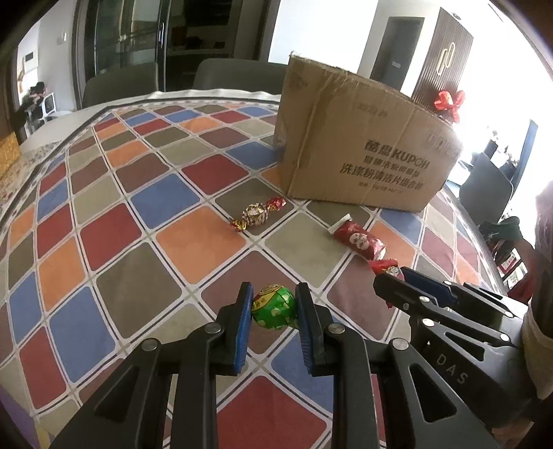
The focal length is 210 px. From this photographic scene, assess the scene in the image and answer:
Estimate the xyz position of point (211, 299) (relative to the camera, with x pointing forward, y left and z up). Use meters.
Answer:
(0.158, 0.050, -0.052)

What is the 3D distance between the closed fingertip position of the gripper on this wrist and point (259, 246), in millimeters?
74

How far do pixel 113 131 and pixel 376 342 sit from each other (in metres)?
0.531

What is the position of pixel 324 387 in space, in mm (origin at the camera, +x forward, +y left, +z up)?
(126, -38, -114)

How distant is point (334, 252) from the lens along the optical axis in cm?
20.9

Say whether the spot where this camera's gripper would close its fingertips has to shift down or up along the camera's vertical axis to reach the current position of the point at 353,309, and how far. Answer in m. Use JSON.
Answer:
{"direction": "down", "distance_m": 0.032}

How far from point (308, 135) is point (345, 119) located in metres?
0.038

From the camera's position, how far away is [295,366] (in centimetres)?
13.5

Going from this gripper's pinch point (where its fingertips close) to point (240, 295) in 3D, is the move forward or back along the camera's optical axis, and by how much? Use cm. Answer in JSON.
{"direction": "back", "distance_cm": 2.4}

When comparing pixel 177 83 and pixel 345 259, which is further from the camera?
pixel 177 83

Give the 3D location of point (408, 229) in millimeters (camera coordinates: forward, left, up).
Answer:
(258, -189, 8)

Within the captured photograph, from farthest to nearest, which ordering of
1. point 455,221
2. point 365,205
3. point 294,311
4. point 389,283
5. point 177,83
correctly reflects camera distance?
1. point 177,83
2. point 455,221
3. point 365,205
4. point 389,283
5. point 294,311

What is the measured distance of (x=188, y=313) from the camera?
0.148 metres

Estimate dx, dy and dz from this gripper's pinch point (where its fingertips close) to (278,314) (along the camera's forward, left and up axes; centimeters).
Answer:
(-2.4, -0.3, -0.7)

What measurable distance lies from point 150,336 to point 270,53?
1.466 meters

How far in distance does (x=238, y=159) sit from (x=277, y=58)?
1224 millimetres

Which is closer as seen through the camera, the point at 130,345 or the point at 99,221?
the point at 130,345

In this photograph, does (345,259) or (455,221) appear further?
(455,221)

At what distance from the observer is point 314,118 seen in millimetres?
166

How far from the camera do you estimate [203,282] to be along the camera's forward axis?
16.7 centimetres

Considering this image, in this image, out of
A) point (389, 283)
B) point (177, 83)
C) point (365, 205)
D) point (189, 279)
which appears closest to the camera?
point (389, 283)

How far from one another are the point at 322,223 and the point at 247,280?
0.109 meters

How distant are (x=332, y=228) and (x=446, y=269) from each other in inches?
7.45

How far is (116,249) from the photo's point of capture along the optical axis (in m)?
0.166

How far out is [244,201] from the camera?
0.767 feet

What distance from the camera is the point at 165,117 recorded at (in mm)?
367

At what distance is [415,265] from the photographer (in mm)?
219
